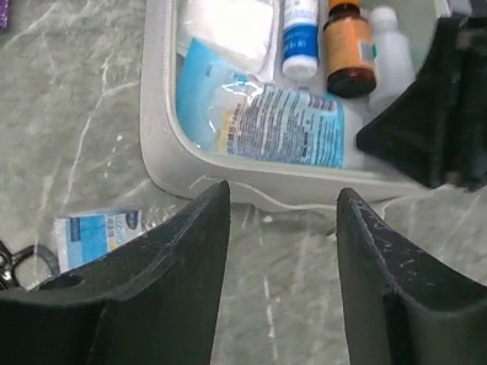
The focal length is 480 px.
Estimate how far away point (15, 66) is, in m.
0.33
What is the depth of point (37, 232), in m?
0.30
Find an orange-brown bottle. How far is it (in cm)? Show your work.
Location: (346, 30)
Edges: (325, 44), (372, 41)
Apparent size = sqrt((372 - 325)**2 + (44 - 41)**2) = 47 px
Actual size ~ 4.2 cm
Distance from the camera = focal length * actual size / apparent size = 480 * 4.2 / 47 = 42.9 cm
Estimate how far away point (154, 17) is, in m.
0.34
